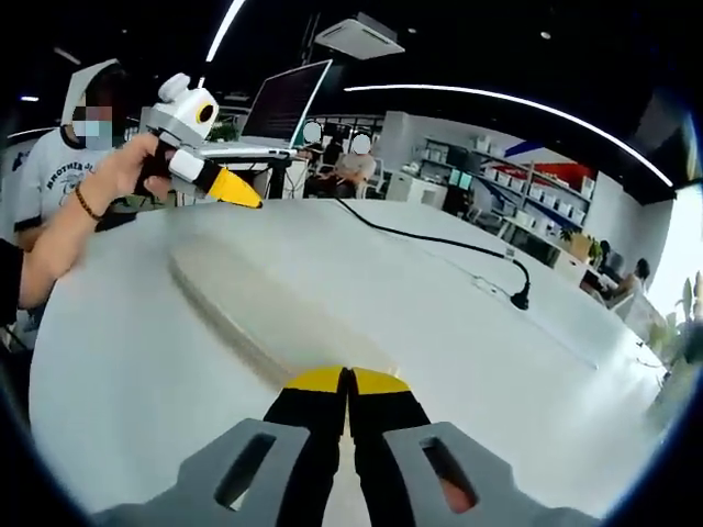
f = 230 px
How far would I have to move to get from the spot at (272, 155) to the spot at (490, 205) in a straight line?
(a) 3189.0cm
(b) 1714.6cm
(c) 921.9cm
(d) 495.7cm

d

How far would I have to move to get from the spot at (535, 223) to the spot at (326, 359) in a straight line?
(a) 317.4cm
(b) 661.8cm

a

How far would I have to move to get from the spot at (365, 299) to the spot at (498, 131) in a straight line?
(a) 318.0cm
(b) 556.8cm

b

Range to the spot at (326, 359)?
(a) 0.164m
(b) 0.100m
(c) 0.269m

a

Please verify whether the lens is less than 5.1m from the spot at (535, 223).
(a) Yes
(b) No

a

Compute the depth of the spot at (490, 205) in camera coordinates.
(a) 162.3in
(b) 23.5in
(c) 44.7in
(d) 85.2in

a

